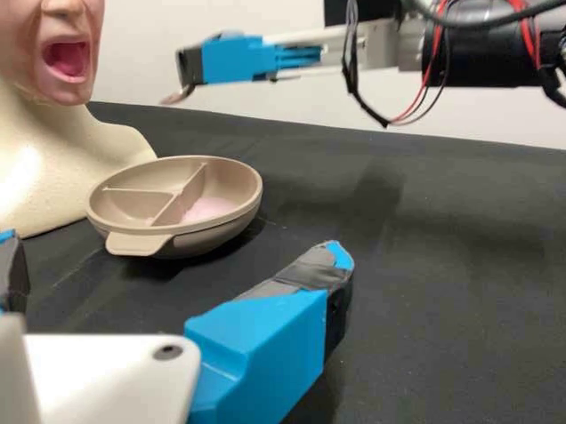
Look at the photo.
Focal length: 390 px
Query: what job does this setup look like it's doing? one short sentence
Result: It looks like a robot feeding task, with an arm holding a utensil near an open-mouthed mannequin head.
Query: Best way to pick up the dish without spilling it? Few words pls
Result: Grip the rim tab, keep it level
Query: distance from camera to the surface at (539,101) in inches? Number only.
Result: 21.9
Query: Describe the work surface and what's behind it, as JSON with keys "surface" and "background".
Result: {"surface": "table covered in black cloth", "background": "plain pale wall"}
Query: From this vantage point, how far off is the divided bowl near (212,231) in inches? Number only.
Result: 13.7
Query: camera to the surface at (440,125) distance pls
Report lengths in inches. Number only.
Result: 24.7
